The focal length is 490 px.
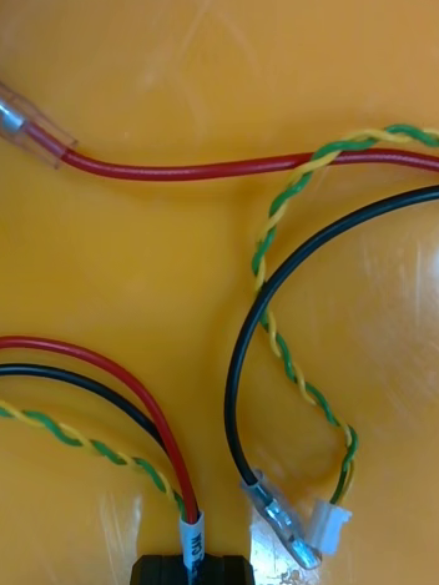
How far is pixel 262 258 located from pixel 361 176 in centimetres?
1.8

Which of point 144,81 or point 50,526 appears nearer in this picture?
point 144,81

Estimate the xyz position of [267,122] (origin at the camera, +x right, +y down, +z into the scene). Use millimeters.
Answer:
(7, -23, 70)

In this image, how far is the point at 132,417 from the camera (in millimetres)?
83

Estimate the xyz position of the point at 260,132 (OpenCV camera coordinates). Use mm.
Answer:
(6, -22, 70)

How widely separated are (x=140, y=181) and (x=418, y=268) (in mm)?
44

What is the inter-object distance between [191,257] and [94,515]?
5.5 centimetres

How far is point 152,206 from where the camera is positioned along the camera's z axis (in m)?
0.073

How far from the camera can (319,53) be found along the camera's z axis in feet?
0.221

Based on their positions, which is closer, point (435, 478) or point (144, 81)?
point (144, 81)

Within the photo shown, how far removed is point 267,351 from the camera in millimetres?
80

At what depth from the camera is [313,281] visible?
77mm

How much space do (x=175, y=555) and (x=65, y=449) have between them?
0.105ft

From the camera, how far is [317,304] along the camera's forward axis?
0.078m

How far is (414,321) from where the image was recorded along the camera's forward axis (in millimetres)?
79

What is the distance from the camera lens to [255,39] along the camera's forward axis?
6.7cm

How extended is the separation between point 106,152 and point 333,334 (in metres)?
0.044

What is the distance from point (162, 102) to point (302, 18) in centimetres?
2.1

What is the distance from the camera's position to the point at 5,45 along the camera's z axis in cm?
6.6

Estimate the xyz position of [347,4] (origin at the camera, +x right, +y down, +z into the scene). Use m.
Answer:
(0.016, -0.036, 0.066)
